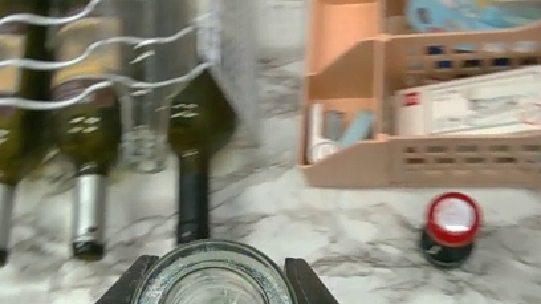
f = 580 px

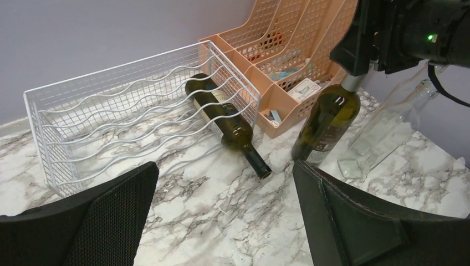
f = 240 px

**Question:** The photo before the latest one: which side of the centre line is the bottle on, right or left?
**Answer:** Left

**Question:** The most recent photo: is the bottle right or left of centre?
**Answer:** Right

